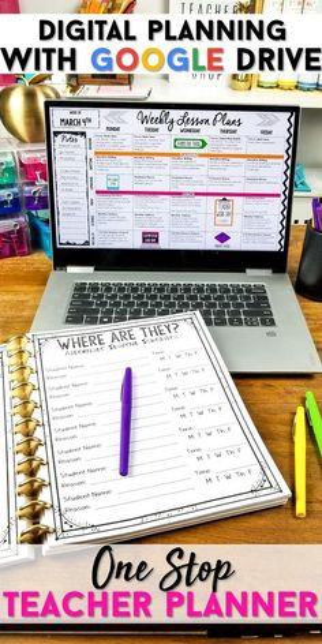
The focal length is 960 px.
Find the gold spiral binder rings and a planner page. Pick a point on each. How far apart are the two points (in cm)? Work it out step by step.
Gold spiral binder rings: at (26, 442), depth ~ 97.0 cm
Planner page: at (164, 430), depth ~ 98.8 cm
Offset in the image plane ~ 13.9 cm
Depth offset = 98.8 - 97.0 = 1.8 cm
Distance = sqrt(offset in the image plane**2 + depth offset**2) = sqrt(13.9**2 + 1.8**2) = 14.0 cm
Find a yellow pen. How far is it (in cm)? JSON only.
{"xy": [299, 461], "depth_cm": 96.7}
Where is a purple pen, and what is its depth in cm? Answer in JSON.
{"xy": [126, 420], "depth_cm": 98.8}
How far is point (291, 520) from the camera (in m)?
0.917
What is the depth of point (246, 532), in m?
0.905
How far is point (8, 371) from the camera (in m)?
1.078
